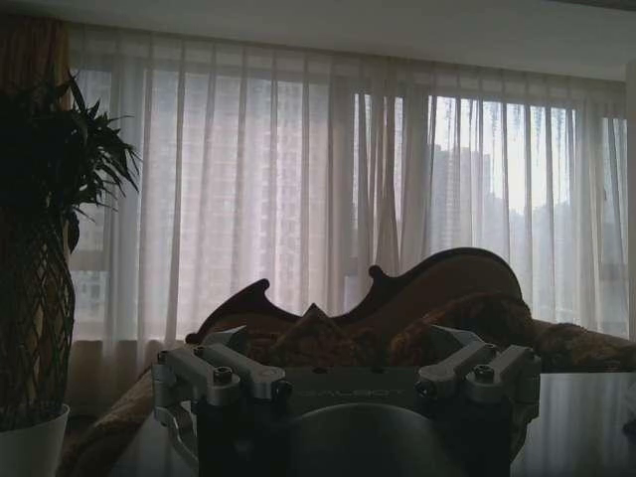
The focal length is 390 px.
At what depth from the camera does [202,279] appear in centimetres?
237.8

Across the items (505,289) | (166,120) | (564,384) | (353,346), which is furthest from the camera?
(166,120)

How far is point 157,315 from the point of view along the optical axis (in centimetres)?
233.4

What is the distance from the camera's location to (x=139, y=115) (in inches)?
93.02

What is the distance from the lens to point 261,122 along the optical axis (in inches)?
97.19

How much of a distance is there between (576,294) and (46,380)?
323.5 cm

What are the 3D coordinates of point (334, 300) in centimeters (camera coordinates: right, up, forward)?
(10.3, -37.6, 249.5)

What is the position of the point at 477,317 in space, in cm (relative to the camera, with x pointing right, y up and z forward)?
(70.0, -33.4, 170.6)

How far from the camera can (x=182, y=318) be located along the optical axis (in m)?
2.353

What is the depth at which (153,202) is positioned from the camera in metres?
2.355

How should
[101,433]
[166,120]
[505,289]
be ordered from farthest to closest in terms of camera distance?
[166,120] > [505,289] > [101,433]

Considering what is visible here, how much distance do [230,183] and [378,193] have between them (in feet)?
3.125

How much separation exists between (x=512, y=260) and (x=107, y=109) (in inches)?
109.36

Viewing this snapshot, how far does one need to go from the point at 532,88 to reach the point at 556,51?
0.536 metres

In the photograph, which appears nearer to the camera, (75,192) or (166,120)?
(75,192)

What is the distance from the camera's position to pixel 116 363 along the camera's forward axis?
7.532 feet

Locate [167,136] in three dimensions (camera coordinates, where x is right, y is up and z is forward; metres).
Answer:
(-0.921, 0.642, 2.380)

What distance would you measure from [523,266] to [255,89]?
2156mm

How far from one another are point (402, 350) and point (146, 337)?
5.056 feet

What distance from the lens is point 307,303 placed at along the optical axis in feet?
8.040

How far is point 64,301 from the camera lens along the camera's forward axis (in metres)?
1.660

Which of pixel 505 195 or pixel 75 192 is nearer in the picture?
pixel 75 192
